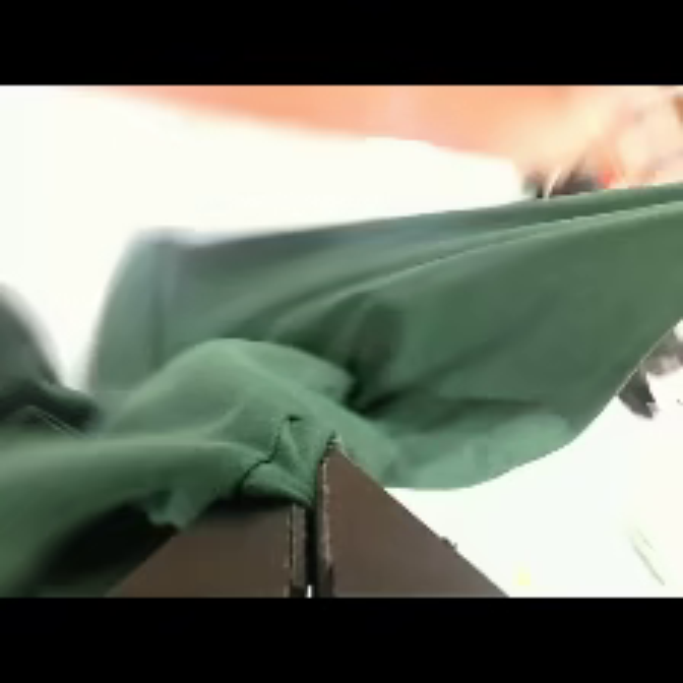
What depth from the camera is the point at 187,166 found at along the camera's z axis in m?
0.70

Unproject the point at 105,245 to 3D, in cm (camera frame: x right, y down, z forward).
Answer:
(-17.2, -8.7, 59.2)

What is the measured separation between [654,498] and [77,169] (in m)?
0.92

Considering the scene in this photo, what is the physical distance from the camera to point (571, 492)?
0.94 meters

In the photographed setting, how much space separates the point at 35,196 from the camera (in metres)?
0.57

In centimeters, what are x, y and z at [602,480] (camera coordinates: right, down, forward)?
(39.0, 17.4, 100.5)

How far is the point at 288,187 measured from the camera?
803mm

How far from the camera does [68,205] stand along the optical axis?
0.58 m

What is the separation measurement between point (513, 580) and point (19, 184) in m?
0.62

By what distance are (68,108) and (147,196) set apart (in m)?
0.10

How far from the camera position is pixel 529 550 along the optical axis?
0.83 metres

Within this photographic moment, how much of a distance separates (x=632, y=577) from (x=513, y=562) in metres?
0.26

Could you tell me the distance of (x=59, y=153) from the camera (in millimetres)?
592

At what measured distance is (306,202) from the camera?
2.672 ft

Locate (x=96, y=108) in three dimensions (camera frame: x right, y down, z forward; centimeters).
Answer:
(-20.0, -22.1, 65.8)

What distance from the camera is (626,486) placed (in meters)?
1.04
